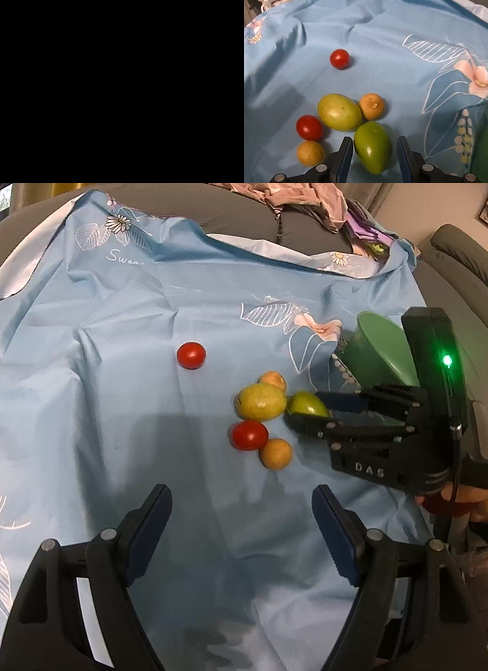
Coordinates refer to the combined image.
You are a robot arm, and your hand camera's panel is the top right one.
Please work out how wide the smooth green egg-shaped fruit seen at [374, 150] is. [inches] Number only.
1.1

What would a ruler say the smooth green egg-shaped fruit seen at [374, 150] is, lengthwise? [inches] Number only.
1.6

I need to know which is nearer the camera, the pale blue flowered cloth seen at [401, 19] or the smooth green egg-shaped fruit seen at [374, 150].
smooth green egg-shaped fruit

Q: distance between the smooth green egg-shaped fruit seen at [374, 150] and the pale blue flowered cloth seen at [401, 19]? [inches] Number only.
10.8

